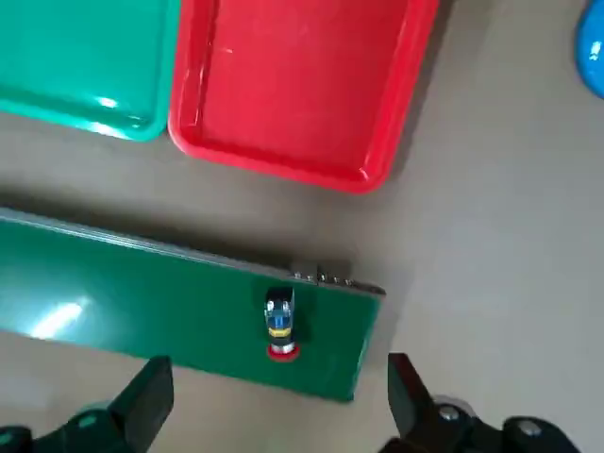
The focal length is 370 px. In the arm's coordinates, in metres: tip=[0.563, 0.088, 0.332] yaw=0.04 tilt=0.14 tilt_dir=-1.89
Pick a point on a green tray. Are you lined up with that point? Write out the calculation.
Green tray: pixel (80, 285)
Going straight down, the gripper lands at: (310, 207)
Gap right in the picture ≈ -0.279 m
Gap up in the picture ≈ -0.085 m
Picture right, in the arm's axes = (cos(yaw), sin(yaw)) = (cos(0.04), sin(0.04)) = (0.999, 0.040)
Picture up, in the arm's axes = (-sin(yaw), cos(yaw)) = (-0.040, 0.999)
Move = gap right × picture right + gap up × picture up = -0.279 × (0.999, 0.040) + (-0.085) × (-0.040, 0.999) = (-0.275, -0.096) m
Goal = tip + move = (0.563, 0.088) + (-0.275, -0.096) = (0.288, -0.008) m
Length of the move = √((-0.275)² + (-0.096)²) = 0.291 m
Lined up (within 0.02 m)? 0.291 ≥ 0.02, so no
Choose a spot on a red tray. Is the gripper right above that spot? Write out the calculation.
Red tray: pixel (294, 89)
Going straight down, the gripper lands at: (310, 207)
Gap right in the picture ≈ -0.017 m
Gap up in the picture ≈ 0.145 m
Picture right, in the arm's axes = (cos(yaw), sin(yaw)) = (cos(0.04), sin(0.04)) = (0.999, 0.040)
Picture up, in the arm's axes = (-sin(yaw), cos(yaw)) = (-0.040, 0.999)
Move = gap right × picture right + gap up × picture up = -0.017 × (0.999, 0.040) + 0.145 × (-0.040, 0.999) = (-0.023, 0.144) m
Goal = tip + move = (0.563, 0.088) + (-0.023, 0.144) = (0.540, 0.232) m
Length of the move = √((-0.023)² + 0.144²) = 0.146 m
Lined up (within 0.02 m)? 0.146 ≥ 0.02, so no
